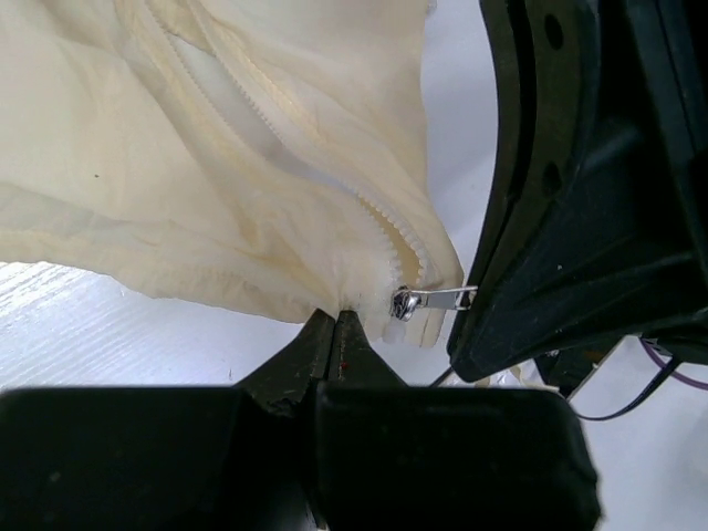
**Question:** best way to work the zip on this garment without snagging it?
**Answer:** Hold the fabric taut near the end of the zip and draw the pull gently along the teeth.

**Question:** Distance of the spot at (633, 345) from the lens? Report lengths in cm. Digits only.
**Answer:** 48.6

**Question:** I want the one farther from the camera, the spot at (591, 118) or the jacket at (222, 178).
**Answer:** jacket at (222, 178)

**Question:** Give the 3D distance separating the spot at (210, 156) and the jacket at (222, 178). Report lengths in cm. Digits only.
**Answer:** 1.4

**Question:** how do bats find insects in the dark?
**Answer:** Most insect-eating bats use echolocation, sending out high-pitched calls and listening for the echoes.

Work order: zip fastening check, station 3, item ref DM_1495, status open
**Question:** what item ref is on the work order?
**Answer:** DM_1495

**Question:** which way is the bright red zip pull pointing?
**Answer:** The zip pull isn't red, it's silver-coloured metal, and it points to the right.

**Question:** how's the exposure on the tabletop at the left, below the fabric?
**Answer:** Very bright, close to washed out

